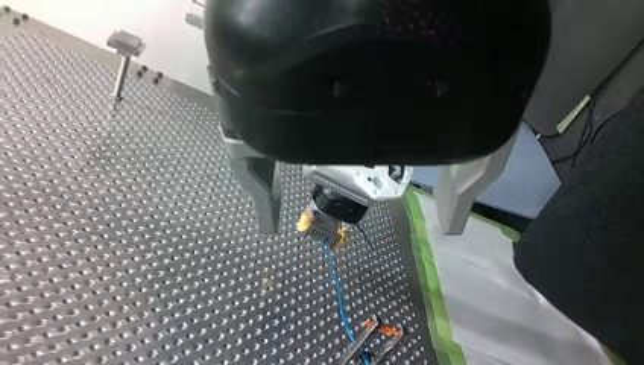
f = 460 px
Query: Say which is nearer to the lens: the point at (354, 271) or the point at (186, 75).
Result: the point at (354, 271)
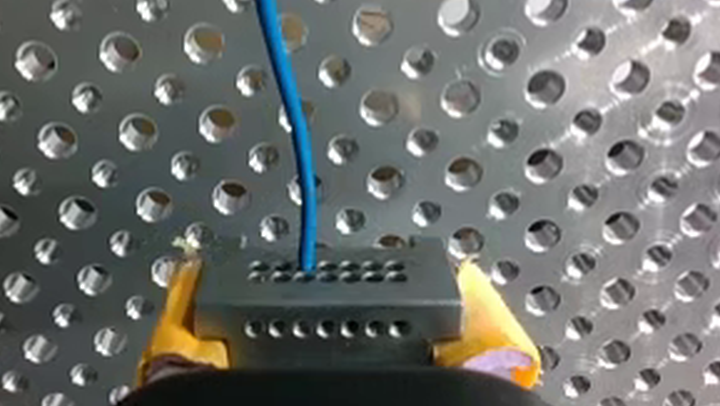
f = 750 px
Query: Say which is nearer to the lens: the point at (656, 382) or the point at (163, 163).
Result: the point at (163, 163)
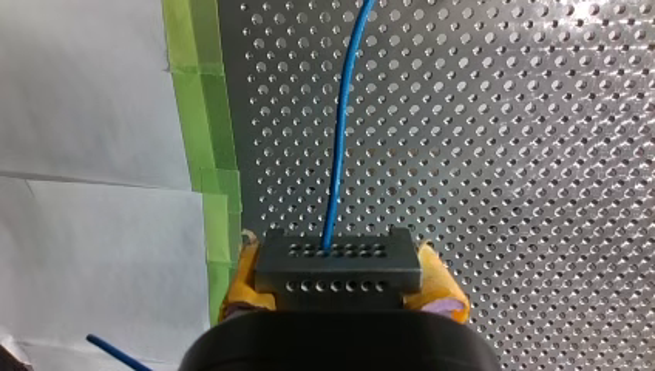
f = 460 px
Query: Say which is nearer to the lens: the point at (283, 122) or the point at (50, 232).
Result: the point at (283, 122)
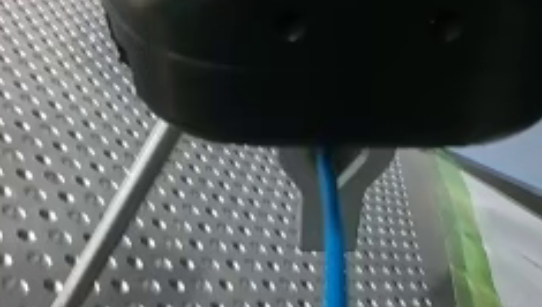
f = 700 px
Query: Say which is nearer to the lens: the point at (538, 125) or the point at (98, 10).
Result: the point at (98, 10)
